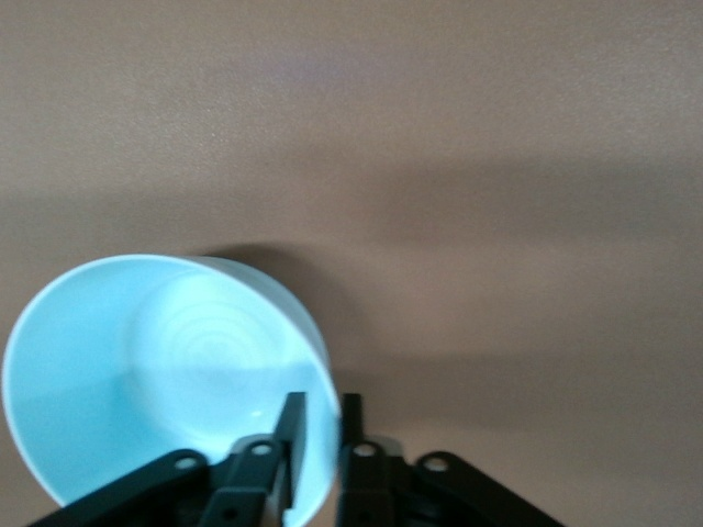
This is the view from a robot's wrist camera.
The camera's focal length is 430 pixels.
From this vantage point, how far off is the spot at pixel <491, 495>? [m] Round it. 0.10 meters
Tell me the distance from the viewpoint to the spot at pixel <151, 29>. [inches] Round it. 6 inches
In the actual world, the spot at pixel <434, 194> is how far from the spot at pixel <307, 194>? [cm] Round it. 5 centimeters
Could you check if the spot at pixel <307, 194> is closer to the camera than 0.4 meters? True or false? true
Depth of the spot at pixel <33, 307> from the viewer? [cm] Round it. 13 centimeters
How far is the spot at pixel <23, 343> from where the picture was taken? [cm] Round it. 13 centimeters
